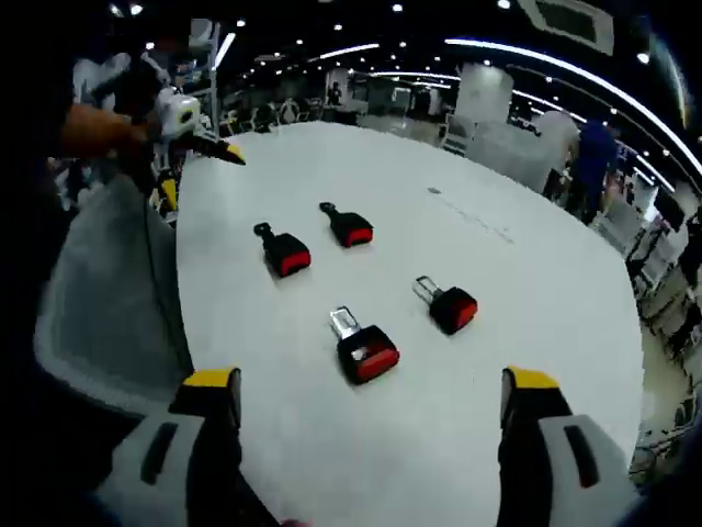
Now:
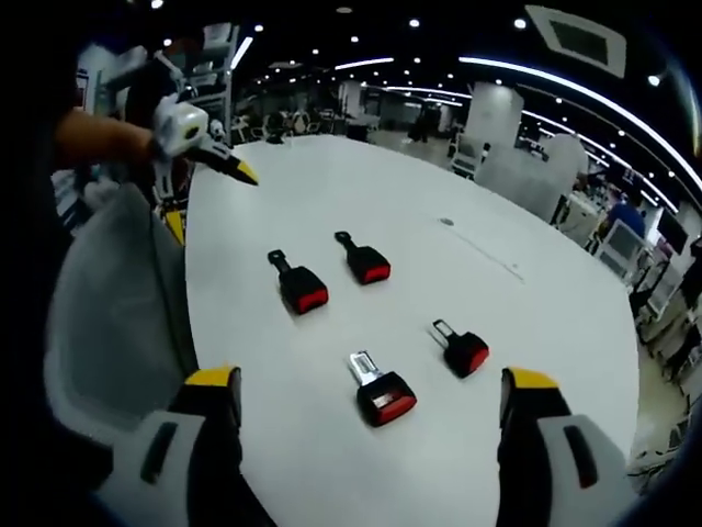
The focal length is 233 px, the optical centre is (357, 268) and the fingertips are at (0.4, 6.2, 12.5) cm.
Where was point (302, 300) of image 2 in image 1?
[284, 262]
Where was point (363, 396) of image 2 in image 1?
[344, 353]
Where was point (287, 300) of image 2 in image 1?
[271, 265]
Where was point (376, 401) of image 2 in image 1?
[355, 354]
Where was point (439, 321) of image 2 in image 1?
[423, 277]
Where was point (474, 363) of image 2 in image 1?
[462, 319]
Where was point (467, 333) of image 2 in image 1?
[453, 288]
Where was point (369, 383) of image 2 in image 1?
[348, 337]
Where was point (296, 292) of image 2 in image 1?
[279, 256]
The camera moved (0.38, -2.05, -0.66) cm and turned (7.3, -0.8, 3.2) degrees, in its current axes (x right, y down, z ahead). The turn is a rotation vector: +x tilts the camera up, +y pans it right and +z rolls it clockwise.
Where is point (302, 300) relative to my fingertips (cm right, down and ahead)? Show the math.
In image 1: (284, 262)
Lens distortion: too large to triangulate
Estimated depth ~ 28.5 cm
Right of the camera ~ -7.0 cm
Down from the camera ~ 4.0 cm
From the fingertips = (right, down, depth) - fingertips = (-7.0, 4.0, 28.5) - (0.4, 6.2, 12.5) = (-7.4, -2.2, 16.0) cm
Between the fingers? no
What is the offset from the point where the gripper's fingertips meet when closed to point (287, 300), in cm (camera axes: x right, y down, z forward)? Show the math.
In image 1: (271, 265)
Lens distortion: too large to triangulate
Estimated depth ~ 30.5 cm
Right of the camera ~ -9.5 cm
Down from the camera ~ 4.3 cm
From the fingertips = (right, down, depth) - fingertips = (-9.5, 4.3, 30.5) - (0.4, 6.2, 12.5) = (-9.9, -1.9, 18.0) cm
Between the fingers? no
